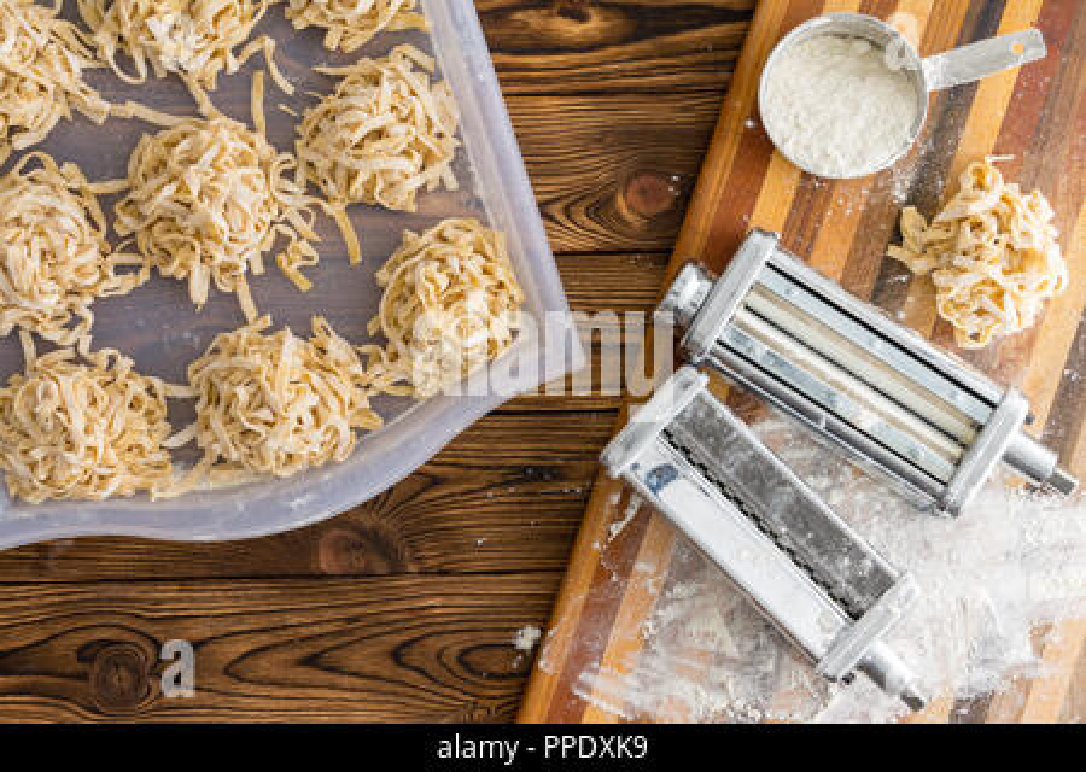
<question>Estimate the actual length of the stainless steel pasta roller @ <855, 375>.</question>
<answer>23.6 cm.</answer>
<question>Am I right that the white flour in scoop @ <838, 107> is wider than 4 cm?</question>
<answer>Yes.</answer>
<question>need width of the stainless steel pasta roller @ <855, 375></question>
<answer>7.3 cm.</answer>
<question>How long is the scoop handle @ <983, 59>, measured along its longest visible side?</question>
<answer>6.8 cm.</answer>
<question>Edge to edge, how wide is the scoop handle @ <983, 59>?</question>
<answer>1.8 cm.</answer>
<question>Give the depth of the stainless steel pasta roller @ <855, 375> relative to the camera.</question>
<answer>80.0 cm.</answer>
